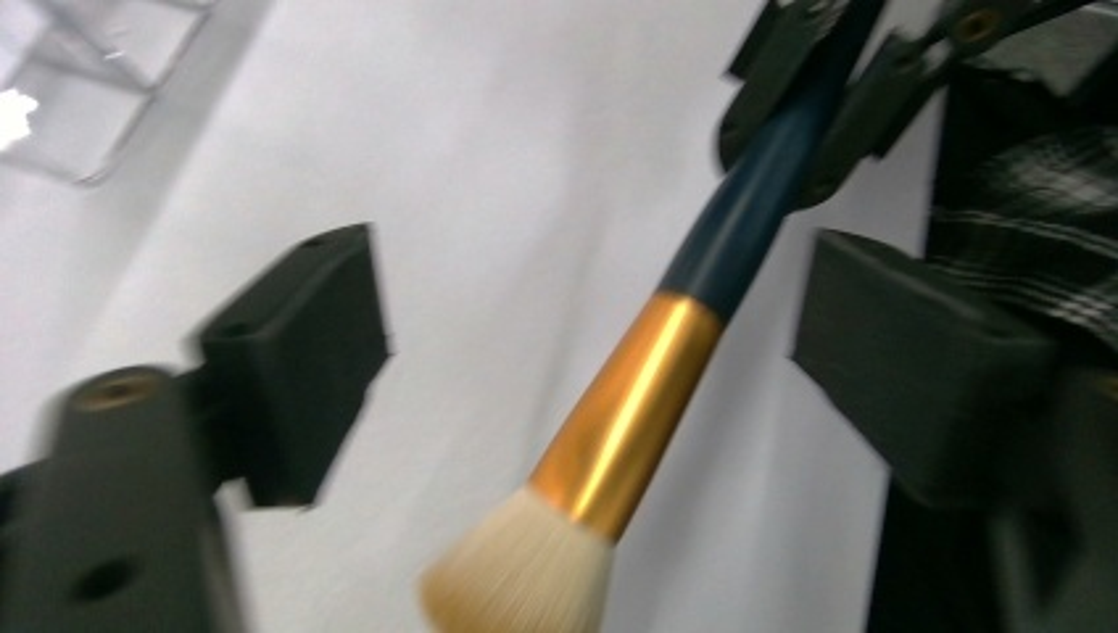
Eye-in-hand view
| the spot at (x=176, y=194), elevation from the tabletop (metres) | 0.00 |
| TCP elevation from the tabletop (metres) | 0.08 |
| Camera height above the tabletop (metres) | 0.18 |
